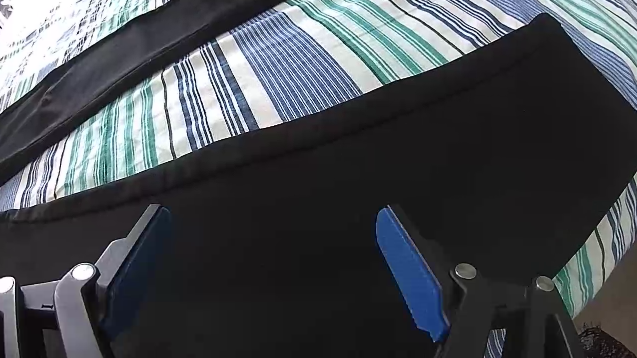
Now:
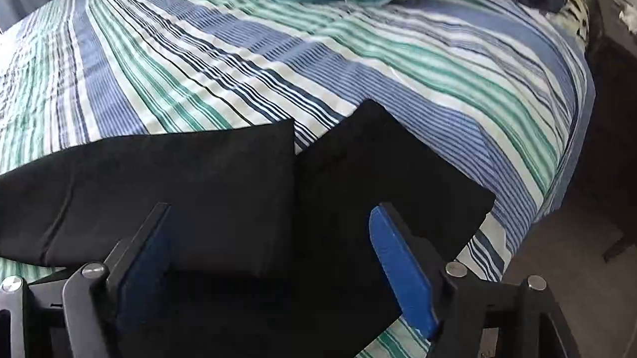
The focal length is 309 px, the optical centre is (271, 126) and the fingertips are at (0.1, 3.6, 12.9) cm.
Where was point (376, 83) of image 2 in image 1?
[536, 8]
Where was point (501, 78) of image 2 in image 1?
out of view
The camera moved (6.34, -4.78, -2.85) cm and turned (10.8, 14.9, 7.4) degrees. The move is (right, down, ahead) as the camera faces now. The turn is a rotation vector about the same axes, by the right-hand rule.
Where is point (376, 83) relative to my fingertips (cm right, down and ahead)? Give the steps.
Same point in image 1: (536, 8)
Lens distortion: too large to triangulate
Depth by eye ~ 27.8 cm
Right of the camera ~ 9.9 cm
Down from the camera ~ -4.0 cm
From the fingertips = (right, down, depth) - fingertips = (9.9, -4.0, 27.8) - (0.1, 3.6, 12.9) = (9.8, -7.6, 14.9) cm
Between the fingers? no
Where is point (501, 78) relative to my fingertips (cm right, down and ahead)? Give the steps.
Same point in image 1: out of view, so can't triangulate
Depth by eye ~ 23.3 cm
Right of the camera ~ 22.1 cm
Down from the camera ~ -4.6 cm
From the fingertips = (right, down, depth) - fingertips = (22.1, -4.6, 23.3) - (0.1, 3.6, 12.9) = (22.0, -8.2, 10.4) cm
Between the fingers? no
